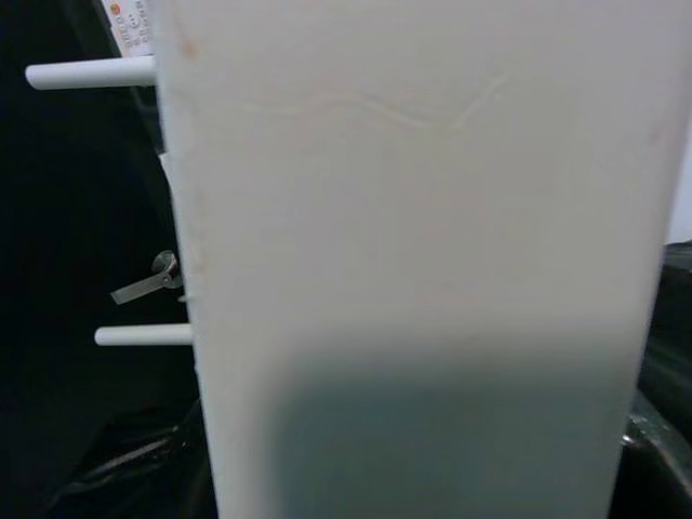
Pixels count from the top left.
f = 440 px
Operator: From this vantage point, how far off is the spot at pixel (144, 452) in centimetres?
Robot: 6.5 cm
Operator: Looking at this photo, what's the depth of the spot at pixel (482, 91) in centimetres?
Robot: 5.0 cm
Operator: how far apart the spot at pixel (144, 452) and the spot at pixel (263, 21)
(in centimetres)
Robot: 6.2 cm
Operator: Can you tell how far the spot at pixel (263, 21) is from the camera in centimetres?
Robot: 4.7 cm
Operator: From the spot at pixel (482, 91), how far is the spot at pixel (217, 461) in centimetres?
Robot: 5.9 cm
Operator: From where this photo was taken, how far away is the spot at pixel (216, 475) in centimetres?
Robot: 6.1 cm
